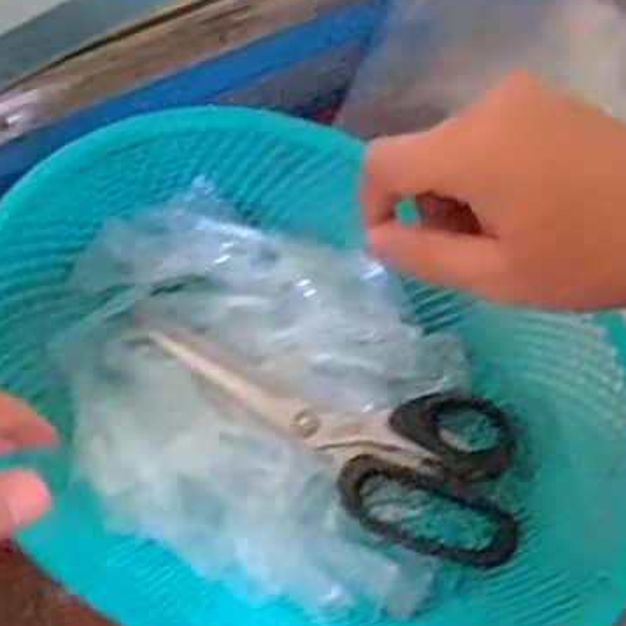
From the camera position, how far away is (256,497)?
488 mm

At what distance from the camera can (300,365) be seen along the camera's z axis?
20.21 inches

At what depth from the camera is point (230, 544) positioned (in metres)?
0.47

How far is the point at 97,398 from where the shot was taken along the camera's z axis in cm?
49.6

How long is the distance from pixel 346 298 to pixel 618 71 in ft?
0.65

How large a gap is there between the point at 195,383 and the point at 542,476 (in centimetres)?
17.7

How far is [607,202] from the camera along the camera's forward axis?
310mm

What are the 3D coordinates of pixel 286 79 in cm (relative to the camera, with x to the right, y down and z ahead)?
(-1.5, -13.0, 54.8)

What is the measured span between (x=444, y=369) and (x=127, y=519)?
0.567 ft

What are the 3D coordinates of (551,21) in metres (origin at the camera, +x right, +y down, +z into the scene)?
(0.135, -0.164, 0.549)

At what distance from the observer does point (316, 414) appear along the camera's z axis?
19.85 inches

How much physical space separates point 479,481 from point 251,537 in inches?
4.51

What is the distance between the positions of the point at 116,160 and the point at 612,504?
277 mm

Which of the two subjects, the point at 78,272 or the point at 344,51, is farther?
the point at 344,51

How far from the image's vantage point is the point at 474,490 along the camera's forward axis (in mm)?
493

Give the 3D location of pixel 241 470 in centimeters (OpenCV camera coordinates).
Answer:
(-3.5, 7.7, 49.3)

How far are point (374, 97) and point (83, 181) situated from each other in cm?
17.8

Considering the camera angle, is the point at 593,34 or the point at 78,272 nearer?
the point at 78,272

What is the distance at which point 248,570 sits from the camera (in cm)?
46.6

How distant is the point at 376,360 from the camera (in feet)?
1.68

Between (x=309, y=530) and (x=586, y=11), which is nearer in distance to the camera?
(x=309, y=530)
